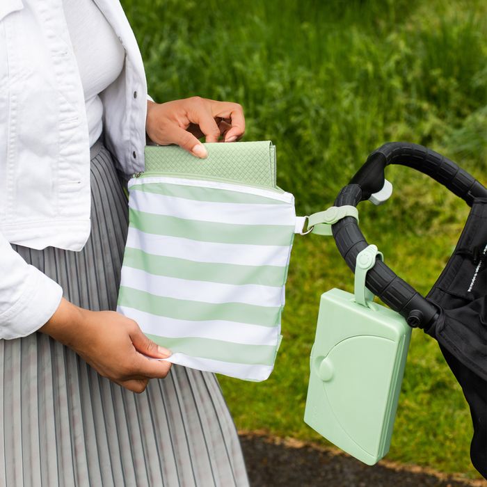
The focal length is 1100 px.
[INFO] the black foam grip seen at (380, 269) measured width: 0.03 m
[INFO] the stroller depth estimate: 1.55 m
